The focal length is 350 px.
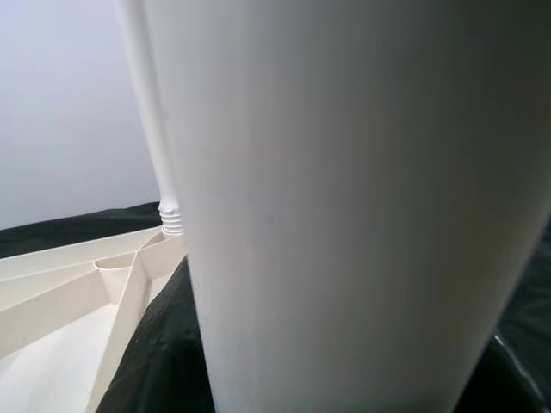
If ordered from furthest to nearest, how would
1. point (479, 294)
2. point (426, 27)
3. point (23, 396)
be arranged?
1. point (23, 396)
2. point (479, 294)
3. point (426, 27)

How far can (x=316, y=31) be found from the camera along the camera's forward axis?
39mm

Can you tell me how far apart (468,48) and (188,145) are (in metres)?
0.04

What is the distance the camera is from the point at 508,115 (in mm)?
44

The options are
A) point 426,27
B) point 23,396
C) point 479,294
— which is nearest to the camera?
point 426,27

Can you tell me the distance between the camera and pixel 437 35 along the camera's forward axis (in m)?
0.04

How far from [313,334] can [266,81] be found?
0.04m

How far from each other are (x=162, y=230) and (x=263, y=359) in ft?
1.03

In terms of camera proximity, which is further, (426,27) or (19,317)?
(19,317)

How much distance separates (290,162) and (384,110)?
0.01m

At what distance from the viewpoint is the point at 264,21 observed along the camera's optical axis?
0.130 feet

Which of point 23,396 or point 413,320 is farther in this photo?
point 23,396

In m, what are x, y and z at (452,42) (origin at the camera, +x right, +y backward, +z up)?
(0.020, -0.039, 0.018)

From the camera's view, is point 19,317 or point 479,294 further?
point 19,317

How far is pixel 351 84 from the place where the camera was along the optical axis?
4.1 centimetres

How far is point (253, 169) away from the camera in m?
0.05

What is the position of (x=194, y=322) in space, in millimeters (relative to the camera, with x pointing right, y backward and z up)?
(-16, -66, -23)

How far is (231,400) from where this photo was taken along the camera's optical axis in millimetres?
65

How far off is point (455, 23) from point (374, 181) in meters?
0.02

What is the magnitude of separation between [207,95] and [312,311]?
0.04 meters

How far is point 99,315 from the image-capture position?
12.02 inches

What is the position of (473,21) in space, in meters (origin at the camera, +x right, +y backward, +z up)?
(0.022, -0.038, 0.020)

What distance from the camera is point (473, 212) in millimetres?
49
